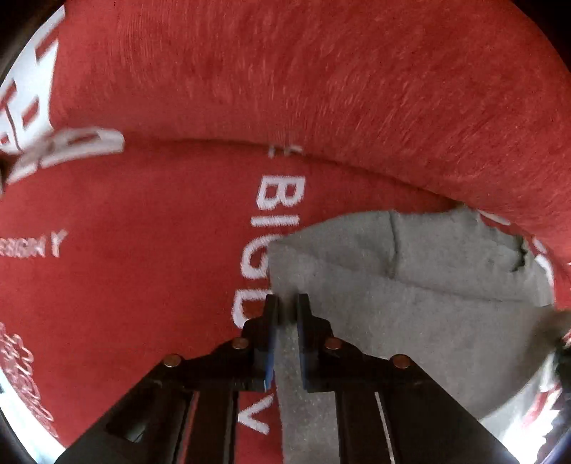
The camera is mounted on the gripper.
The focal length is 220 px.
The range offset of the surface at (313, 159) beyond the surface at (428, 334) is 5.4 cm.
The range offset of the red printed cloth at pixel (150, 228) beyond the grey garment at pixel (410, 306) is 3.3 cm.
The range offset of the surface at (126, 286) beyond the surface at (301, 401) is 3.7 cm.
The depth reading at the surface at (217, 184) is 17.4 cm.
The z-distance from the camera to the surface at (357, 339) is 12.8 cm.
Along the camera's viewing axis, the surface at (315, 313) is 13.3 cm out.
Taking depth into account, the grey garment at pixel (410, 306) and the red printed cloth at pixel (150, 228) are 21.7 cm apart.
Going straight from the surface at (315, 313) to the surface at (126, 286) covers 15.7 cm.
